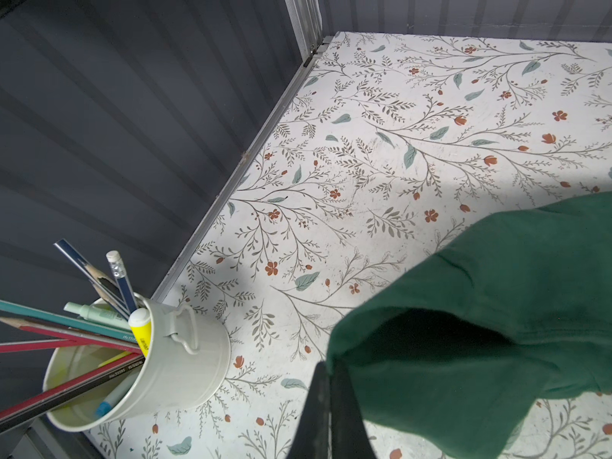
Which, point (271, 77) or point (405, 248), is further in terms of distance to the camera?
point (271, 77)

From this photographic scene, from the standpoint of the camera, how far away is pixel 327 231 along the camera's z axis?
33.2 centimetres

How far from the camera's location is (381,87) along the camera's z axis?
41.5 centimetres

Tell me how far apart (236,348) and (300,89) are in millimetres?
409

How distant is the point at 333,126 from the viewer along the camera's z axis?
0.41 m

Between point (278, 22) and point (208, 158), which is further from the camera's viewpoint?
point (278, 22)

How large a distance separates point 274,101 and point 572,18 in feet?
1.65

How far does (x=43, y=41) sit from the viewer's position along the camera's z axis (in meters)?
0.26

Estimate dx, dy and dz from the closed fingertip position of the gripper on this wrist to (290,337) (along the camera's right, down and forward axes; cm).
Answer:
(-2.4, 6.2, 19.7)

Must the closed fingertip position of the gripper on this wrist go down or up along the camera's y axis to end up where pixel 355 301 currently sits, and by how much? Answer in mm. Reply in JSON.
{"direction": "down", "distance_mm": 25}

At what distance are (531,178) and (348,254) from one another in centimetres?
23.2

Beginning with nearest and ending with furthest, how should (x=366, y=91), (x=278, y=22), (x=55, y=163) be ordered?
(x=55, y=163) < (x=366, y=91) < (x=278, y=22)

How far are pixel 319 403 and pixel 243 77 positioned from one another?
502 millimetres

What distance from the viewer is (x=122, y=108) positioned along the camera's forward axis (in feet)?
1.08

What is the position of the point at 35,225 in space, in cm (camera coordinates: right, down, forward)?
(-28.0, -0.4, 29.7)

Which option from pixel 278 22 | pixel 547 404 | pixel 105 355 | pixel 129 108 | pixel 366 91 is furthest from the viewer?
pixel 278 22

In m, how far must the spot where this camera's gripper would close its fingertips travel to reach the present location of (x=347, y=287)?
0.20

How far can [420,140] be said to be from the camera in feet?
1.15

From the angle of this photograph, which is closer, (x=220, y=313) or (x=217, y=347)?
(x=217, y=347)

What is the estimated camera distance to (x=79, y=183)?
0.32 metres

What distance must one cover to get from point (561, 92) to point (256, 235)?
1.476 feet

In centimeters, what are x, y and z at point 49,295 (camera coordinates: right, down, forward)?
(-29.1, 7.1, 32.3)

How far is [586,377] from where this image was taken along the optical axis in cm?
17.4

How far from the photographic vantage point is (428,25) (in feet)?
1.48

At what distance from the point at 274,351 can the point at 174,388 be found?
3.79 inches

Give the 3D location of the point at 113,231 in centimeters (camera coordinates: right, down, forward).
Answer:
(-24.8, 0.3, 36.0)

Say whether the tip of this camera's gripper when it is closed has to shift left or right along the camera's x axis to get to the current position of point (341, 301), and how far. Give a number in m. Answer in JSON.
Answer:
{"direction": "right", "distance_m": 0.033}
